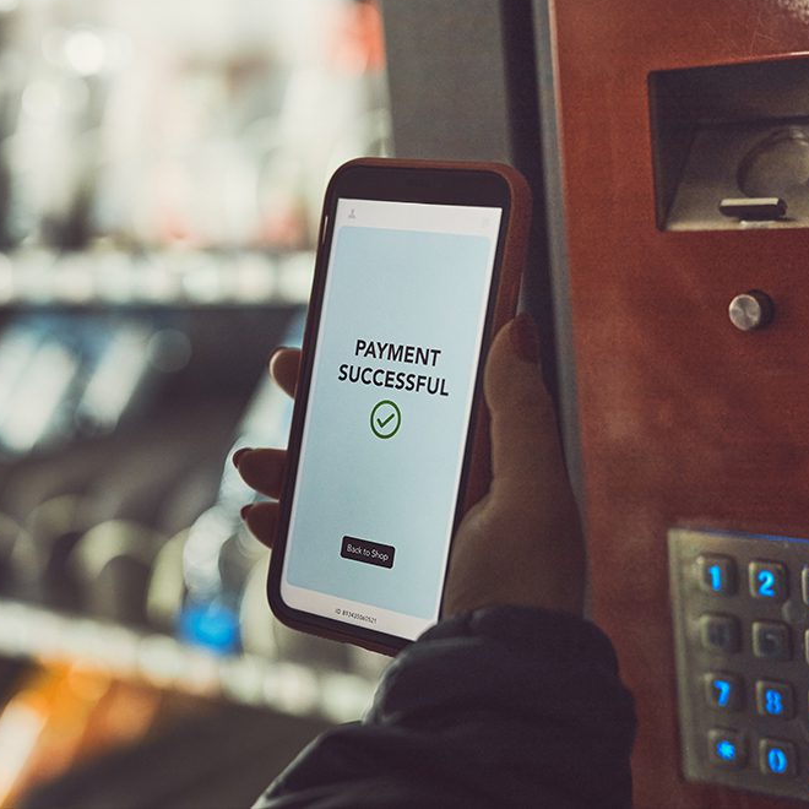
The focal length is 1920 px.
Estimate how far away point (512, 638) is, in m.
0.500
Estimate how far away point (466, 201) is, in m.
0.564
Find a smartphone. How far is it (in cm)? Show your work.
Location: (392, 392)
Opposite edges: (347, 641), (441, 163)
Size in pixels = √((441 − 347)² + (641 − 163)²) = 487 px
Real size ≈ 14.6 cm
Depth = focal length × real size ÷ size in pixels = 1920 × 14.6 ÷ 487 = 57.6 cm
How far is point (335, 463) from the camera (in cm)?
58.5
